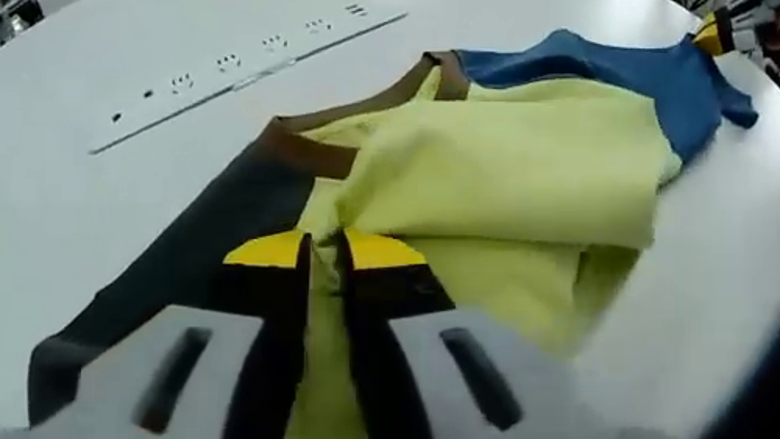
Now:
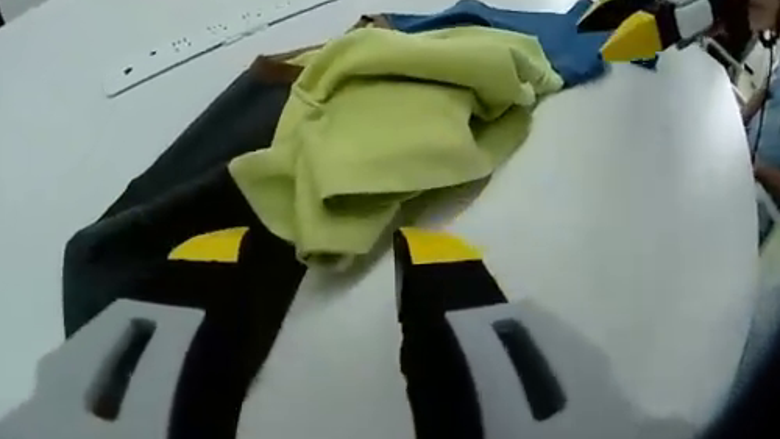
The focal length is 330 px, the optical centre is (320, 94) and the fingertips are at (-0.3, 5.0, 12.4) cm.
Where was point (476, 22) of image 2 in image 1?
[575, 71]
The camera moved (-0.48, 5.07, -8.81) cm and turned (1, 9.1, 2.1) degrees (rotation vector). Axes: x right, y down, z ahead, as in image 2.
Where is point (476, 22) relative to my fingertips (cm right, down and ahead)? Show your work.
Same point in image 1: (575, 71)
Lens distortion: noticeable, but triangulation still works here
With the camera's turn undone = (575, 71) rotated by (-1, -9.1, -2.1) degrees = (499, 71)
Disparity in y = 71 - 22 = 49 px
Pixels from centre = 71 - 94 = -23 px
Depth = (focal length × move down - pixels from centre × move ahead) / disparity = (330 × 5.07 - (-23) × (-8.81)) / 49 = (1673.1 - 202.63) / 49 = 1470.47 / 49 = 30.0 cm
Right of the camera ≈ 15.7 cm
Down from the camera ≈ -7.2 cm
From the fingertips = (right, down, depth) - fingertips = (15.7, -7.2, 30.0) - (-0.3, 5.0, 12.4) = (16.0, -12.2, 17.6) cm
If I closed now, would that point be between the fingertips? no
